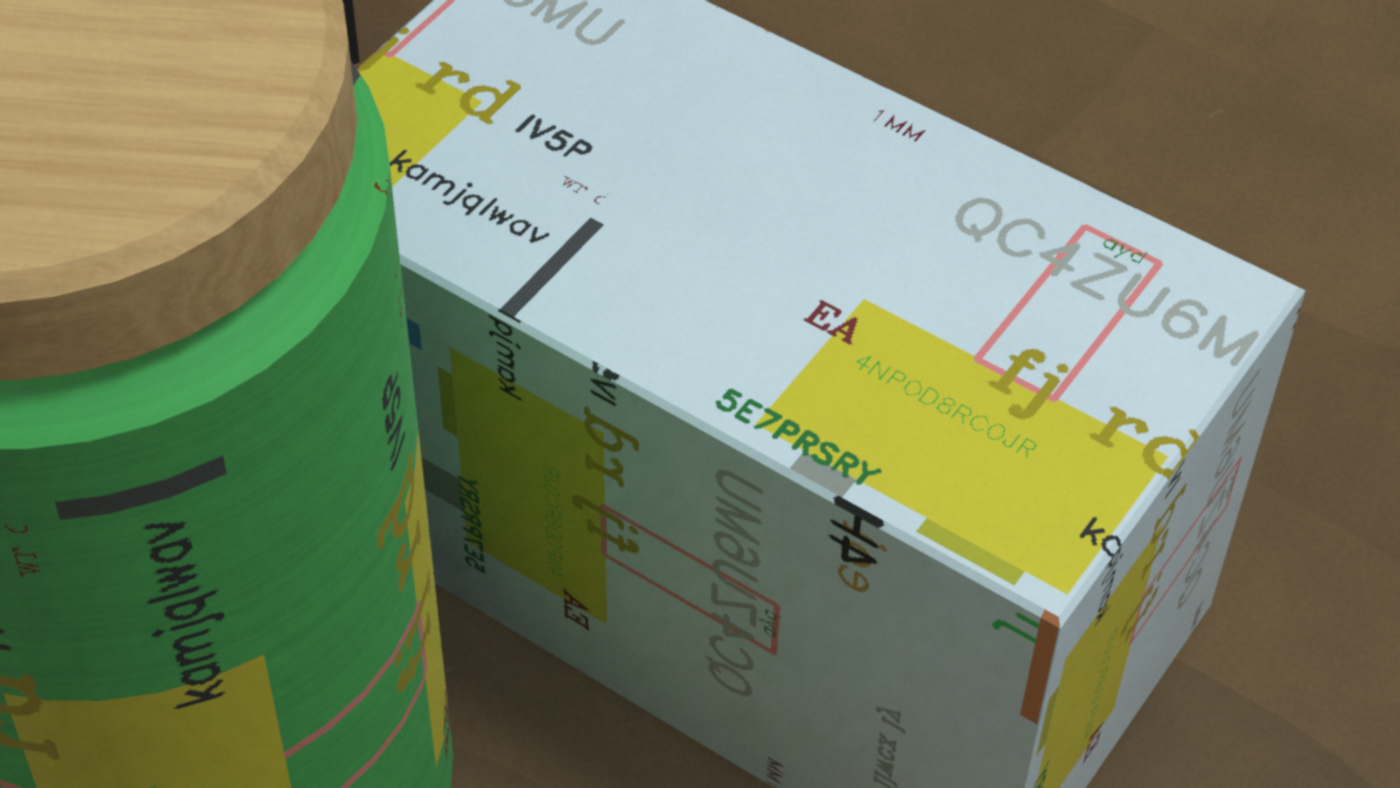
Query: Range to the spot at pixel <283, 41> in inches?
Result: 10.1 inches
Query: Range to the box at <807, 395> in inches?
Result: 12.7 inches
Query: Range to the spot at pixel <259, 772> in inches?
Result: 12.0 inches
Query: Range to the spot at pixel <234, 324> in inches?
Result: 10.0 inches
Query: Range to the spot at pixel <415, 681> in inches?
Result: 12.9 inches
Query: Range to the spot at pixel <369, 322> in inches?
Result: 10.7 inches
